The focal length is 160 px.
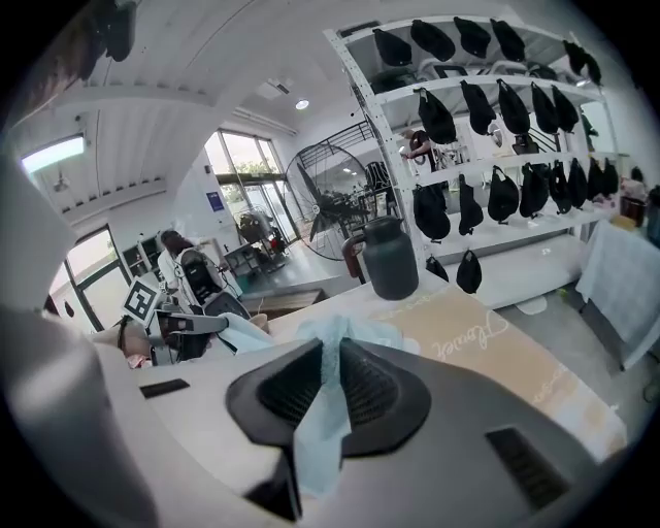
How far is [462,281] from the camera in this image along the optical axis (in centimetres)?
68.3

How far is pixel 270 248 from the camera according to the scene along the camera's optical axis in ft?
12.719

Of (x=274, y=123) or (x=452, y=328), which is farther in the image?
(x=274, y=123)

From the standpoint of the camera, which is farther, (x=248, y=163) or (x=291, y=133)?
(x=291, y=133)

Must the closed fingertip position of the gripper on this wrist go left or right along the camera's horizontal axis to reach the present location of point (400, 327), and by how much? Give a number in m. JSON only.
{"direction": "right", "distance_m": 0.162}

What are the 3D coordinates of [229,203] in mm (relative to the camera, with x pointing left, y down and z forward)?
(2675, -1511, 3447)

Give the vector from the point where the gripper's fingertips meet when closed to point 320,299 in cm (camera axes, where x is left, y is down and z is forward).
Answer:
(14.5, 39.4, 170.8)

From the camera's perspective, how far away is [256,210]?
3.826 meters

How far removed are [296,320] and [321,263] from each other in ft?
6.399

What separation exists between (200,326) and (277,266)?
3.351 metres

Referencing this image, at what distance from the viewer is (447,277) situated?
0.718 m

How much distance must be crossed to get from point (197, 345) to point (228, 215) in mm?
3909

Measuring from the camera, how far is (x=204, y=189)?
267.5 centimetres

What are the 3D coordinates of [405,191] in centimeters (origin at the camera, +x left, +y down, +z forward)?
(-34.2, -33.3, 65.6)

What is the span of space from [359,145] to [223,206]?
5099 mm

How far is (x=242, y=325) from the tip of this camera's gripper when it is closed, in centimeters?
23.5

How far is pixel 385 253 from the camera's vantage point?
0.366 metres

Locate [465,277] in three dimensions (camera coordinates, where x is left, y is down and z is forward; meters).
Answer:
(-0.695, 0.083, 0.669)

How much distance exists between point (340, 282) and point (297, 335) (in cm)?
143.7

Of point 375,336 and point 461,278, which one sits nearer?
point 375,336

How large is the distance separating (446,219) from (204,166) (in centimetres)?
457.3

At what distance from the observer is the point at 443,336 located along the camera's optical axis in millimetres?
253

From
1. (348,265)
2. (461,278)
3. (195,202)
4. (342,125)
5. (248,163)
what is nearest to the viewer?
(348,265)

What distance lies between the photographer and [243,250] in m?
3.224

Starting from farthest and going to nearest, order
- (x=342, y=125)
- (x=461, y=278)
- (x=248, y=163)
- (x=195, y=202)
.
(x=342, y=125), (x=248, y=163), (x=195, y=202), (x=461, y=278)

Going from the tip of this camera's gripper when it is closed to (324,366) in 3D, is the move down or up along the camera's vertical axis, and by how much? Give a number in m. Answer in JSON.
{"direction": "down", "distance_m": 0.023}

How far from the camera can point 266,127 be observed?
4340 millimetres
